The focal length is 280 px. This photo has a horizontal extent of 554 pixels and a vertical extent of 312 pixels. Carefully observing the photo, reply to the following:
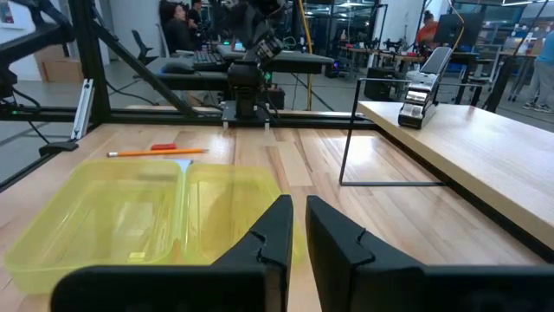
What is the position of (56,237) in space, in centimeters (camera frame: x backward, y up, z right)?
(-32.6, -9.3, -25.8)

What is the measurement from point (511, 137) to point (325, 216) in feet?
1.126

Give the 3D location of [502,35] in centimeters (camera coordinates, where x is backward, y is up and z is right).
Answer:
(-366.8, 160.9, 300.5)

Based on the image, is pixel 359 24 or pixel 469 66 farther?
pixel 359 24

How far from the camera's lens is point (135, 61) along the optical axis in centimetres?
64.5

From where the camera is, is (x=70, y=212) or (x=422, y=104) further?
(x=70, y=212)

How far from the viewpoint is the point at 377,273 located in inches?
2.08

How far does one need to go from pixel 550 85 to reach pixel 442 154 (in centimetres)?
484.2

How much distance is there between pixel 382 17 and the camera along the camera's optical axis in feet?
14.387

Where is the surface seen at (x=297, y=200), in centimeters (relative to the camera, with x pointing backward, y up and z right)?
(-44.3, -6.8, 3.4)

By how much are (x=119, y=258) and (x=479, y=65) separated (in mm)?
4632

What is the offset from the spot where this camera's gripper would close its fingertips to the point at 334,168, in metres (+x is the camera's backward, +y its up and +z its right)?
(-0.450, -0.003, 0.107)

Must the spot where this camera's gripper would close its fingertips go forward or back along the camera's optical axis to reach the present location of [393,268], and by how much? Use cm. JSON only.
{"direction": "back", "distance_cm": 5.3}

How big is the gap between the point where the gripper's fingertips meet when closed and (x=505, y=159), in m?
0.246

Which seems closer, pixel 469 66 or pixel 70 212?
pixel 70 212

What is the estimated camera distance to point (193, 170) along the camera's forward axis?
0.456 metres

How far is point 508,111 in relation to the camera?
3561 mm

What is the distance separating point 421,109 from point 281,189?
251 mm

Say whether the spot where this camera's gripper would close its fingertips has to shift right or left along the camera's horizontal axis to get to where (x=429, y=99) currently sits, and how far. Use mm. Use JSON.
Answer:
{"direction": "right", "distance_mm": 158}

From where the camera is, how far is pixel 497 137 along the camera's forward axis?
1.023 feet

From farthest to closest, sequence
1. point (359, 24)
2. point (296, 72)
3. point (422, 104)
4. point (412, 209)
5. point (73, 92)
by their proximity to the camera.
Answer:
point (359, 24) > point (73, 92) > point (296, 72) > point (412, 209) > point (422, 104)

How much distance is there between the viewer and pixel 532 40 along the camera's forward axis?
3.610 meters

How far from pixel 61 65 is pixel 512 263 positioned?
441.9cm

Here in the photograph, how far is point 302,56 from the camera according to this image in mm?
1241

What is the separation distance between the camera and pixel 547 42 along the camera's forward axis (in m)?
3.460

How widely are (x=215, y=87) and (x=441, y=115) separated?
80.3 cm

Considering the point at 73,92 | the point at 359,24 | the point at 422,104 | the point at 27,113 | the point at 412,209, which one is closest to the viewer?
the point at 422,104
